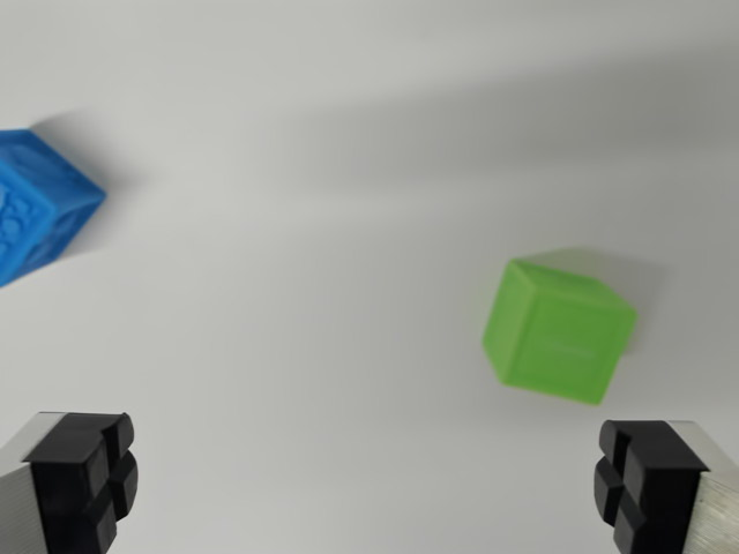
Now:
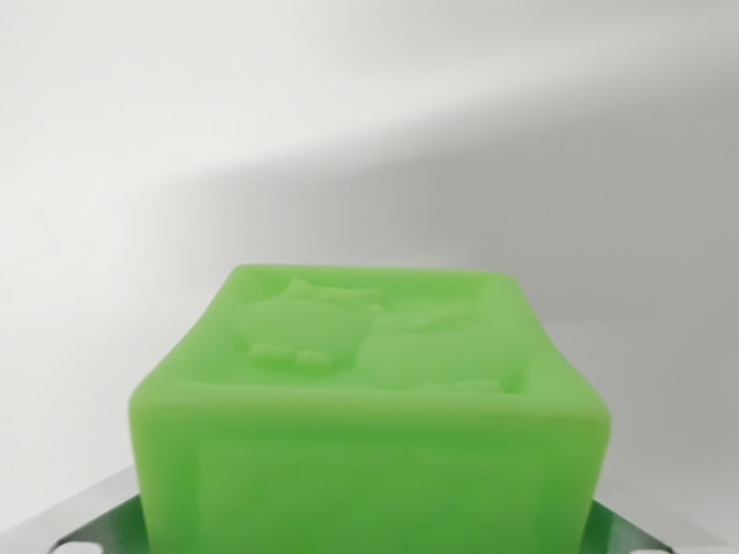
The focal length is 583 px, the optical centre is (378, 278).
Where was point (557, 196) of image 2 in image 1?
[580, 249]
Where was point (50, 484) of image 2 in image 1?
[274, 391]
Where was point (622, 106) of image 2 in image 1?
[619, 206]
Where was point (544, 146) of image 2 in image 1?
[576, 222]
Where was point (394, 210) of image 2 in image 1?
[492, 250]
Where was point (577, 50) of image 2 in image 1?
[598, 176]
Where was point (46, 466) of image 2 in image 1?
[274, 381]
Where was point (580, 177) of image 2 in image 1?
[593, 240]
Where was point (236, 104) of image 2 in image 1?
[417, 189]
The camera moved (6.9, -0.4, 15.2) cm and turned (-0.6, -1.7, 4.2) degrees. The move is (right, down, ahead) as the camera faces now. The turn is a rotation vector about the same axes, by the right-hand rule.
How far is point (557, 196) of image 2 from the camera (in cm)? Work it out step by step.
Match in image 1: (580, 249)
Lens distortion: small
Without the rotation = (580, 249) rotated by (0.6, 1.7, -4.2) degrees = (597, 227)
Disparity in x = 597 - 557 = 40 px
Pixels from centre = 597 - 378 = 219 px
Depth = (focal length · move right - pixels from centre · move ahead) / disparity = (583 · 6.9 - 219 · 15.2) / 40 = (4022.7 - 3328.8) / 40 = 693.9 / 40 = 17.3 cm
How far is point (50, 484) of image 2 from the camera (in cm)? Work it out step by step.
Match in image 1: (274, 391)
Lens distortion: small
Without the rotation = (274, 391) rotated by (0.6, 1.7, -4.2) degrees = (300, 391)
Disparity in x = 300 - 50 = 250 px
Pixels from centre = 300 - 378 = -78 px
Depth = (focal length · move right - pixels from centre · move ahead) / disparity = (583 · 6.9 - (-78) · 15.2) / 250 = (4022.7 - (-1185.6)) / 250 = 5208.3 / 250 = 20.8 cm
